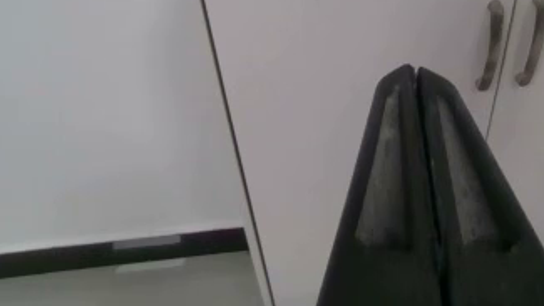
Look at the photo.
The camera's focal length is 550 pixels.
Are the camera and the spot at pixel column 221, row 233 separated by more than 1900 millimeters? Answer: No.
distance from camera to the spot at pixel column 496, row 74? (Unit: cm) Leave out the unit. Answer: 50
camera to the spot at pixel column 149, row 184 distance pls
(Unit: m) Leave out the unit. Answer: 0.99
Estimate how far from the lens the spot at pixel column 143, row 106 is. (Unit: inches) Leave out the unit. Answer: 33
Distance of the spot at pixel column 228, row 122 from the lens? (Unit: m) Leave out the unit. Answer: 0.52
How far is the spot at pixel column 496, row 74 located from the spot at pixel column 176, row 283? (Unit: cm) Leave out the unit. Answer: 80
